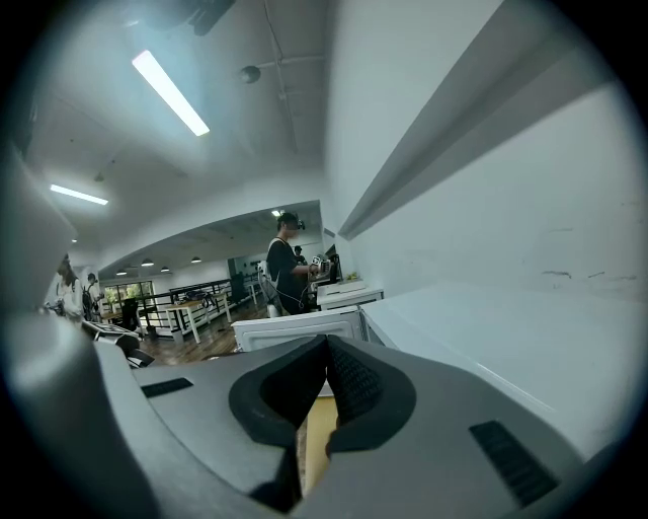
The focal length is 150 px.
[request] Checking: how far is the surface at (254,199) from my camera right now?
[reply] About 243 cm
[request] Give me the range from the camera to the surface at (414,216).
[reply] About 71 cm
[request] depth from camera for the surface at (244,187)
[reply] About 242 cm
